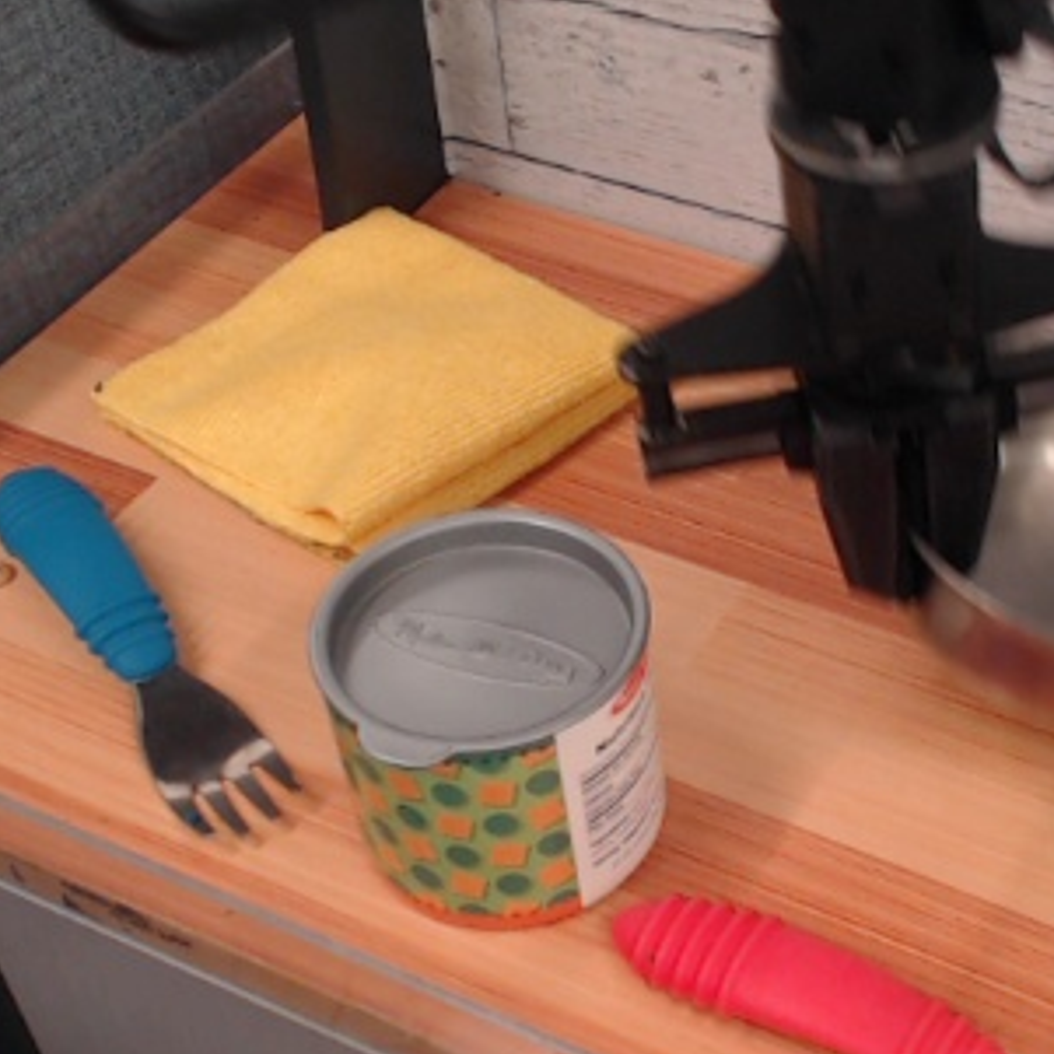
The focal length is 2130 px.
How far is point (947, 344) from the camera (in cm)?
38.7
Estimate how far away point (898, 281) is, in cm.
37.6
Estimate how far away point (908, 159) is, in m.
0.348
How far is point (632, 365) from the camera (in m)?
0.389
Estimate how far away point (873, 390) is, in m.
0.406
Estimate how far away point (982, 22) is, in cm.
33.8
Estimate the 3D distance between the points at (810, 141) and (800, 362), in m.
0.046
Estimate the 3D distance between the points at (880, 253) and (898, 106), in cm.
3.1
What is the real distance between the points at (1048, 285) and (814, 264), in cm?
4.4
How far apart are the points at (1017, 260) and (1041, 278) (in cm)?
0.7
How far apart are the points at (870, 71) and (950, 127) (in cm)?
1.7
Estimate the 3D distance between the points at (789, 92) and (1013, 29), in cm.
3.9
